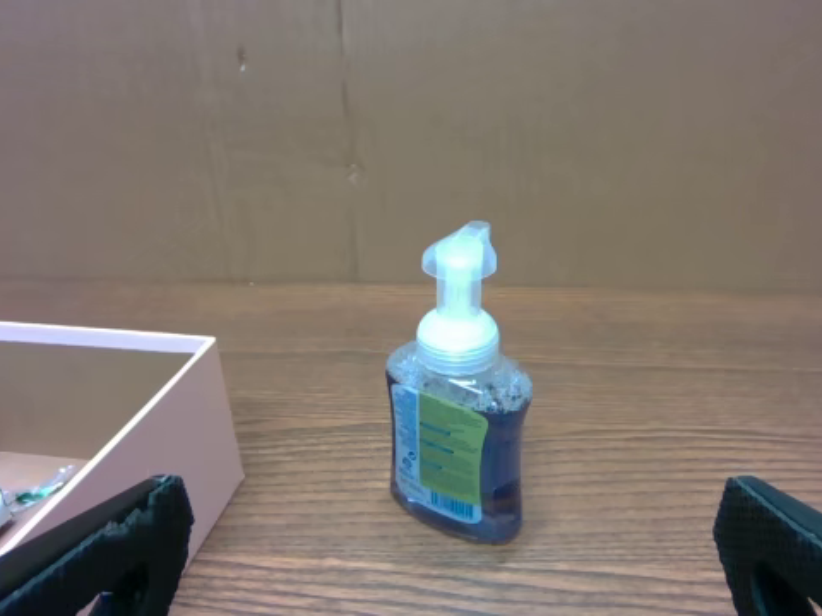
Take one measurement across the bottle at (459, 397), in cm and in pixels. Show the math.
Physical span ≈ 17.1 cm
Edges: (459, 230), (459, 536)
Span in the image = 536 - 230 = 306 px
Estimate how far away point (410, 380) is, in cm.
28.8
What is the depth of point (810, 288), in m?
0.63
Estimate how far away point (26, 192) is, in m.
0.60
